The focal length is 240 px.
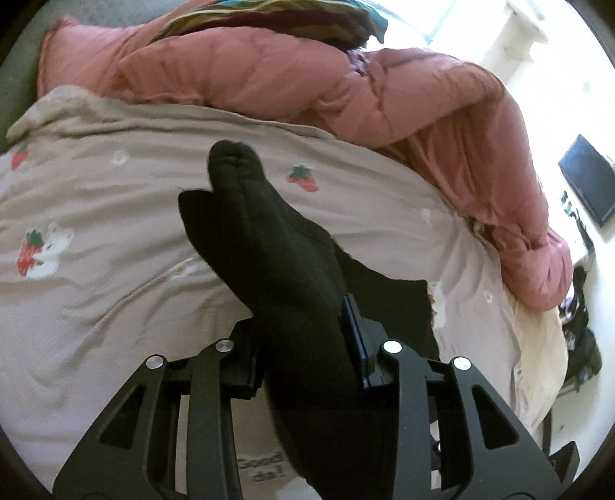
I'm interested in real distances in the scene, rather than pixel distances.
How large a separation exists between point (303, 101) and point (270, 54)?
118mm

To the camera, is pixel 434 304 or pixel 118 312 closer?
pixel 118 312

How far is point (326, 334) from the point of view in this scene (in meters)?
0.090

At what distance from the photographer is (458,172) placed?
1.582ft

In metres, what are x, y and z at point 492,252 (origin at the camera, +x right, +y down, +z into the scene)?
(0.524, 0.019, 0.518)

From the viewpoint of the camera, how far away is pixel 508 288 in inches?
19.36

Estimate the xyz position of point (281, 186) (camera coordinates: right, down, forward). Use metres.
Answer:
(-0.038, -0.090, 0.350)

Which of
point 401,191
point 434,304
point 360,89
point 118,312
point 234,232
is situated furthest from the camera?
point 401,191

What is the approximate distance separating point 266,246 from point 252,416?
0.598 feet

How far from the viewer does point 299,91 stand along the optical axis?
0.376m

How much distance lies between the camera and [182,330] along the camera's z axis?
0.659ft

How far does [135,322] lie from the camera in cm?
18.2

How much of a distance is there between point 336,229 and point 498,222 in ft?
1.672

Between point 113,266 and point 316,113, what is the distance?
441 mm

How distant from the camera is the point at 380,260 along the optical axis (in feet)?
1.152

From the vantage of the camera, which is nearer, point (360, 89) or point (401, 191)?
point (360, 89)

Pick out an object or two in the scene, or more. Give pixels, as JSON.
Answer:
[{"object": "bedding", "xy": [96, 269]}]

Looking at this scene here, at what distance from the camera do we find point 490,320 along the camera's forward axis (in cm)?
37.5
